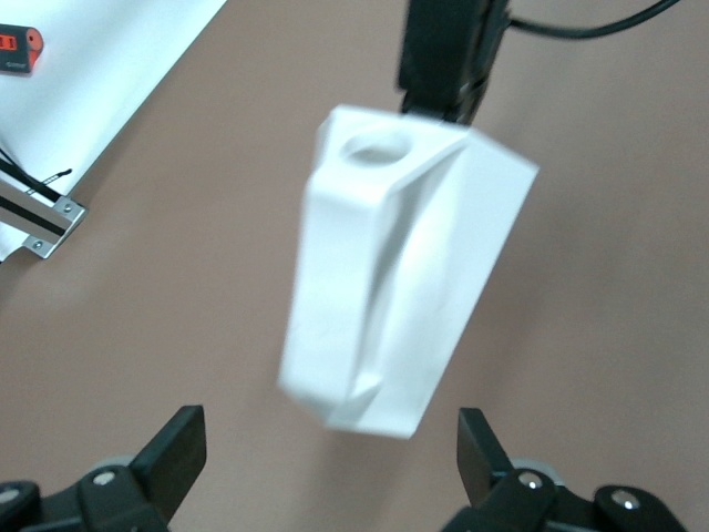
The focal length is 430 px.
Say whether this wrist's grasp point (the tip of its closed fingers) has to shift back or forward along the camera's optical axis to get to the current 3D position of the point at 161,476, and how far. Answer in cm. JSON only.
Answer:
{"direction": "back", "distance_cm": 4.6}

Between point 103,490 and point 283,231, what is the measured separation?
0.47 metres

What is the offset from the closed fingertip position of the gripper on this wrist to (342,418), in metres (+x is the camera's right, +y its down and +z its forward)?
(0.003, 0.013, 0.053)

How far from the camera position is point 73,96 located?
0.60 metres

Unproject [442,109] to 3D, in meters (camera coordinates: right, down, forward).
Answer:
(0.049, -0.093, 0.247)

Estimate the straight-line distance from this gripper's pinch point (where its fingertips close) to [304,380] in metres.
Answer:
0.05

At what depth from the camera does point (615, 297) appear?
532mm

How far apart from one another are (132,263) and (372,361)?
17.80 inches

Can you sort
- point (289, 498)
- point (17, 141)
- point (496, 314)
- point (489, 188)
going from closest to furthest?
point (489, 188)
point (289, 498)
point (496, 314)
point (17, 141)

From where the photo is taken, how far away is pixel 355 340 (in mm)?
195

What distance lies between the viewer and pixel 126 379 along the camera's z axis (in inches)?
20.08

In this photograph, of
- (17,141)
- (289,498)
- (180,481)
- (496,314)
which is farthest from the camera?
(17,141)

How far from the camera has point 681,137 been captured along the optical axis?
575mm

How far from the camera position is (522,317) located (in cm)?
52.6

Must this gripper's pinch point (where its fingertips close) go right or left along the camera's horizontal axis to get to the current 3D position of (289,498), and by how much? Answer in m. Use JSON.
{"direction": "left", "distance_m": 0.066}

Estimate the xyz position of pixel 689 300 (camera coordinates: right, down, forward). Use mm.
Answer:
(411, 37, 528)

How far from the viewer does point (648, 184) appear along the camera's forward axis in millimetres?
561

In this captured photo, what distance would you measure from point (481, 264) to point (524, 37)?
21.26 inches

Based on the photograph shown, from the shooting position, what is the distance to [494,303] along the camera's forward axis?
0.53 metres

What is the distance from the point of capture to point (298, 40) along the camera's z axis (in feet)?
2.07

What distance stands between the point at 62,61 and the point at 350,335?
0.69m

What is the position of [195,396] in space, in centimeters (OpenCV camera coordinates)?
(-19.2, 14.8, 50.6)

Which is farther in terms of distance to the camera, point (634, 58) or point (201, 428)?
point (634, 58)

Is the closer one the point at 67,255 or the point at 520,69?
the point at 67,255

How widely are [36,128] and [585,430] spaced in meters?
0.81

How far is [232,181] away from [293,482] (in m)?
0.38

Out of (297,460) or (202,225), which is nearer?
(297,460)
